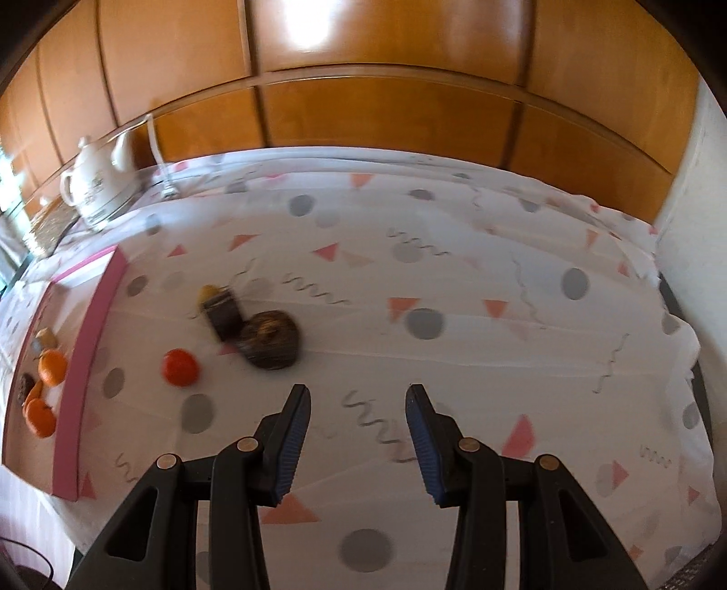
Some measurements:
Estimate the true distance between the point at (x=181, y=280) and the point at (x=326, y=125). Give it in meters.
Just about 0.31 m.
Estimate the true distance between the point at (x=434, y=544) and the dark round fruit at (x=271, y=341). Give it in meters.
Just about 0.17 m.
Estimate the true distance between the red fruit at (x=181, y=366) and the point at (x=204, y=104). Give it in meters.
Just about 0.45 m.
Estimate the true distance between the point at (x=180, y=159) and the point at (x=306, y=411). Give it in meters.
Just about 0.57 m.
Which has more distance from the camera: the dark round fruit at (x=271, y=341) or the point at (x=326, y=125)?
The point at (x=326, y=125) is deeper.
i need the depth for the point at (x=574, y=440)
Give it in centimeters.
15 cm, roughly.
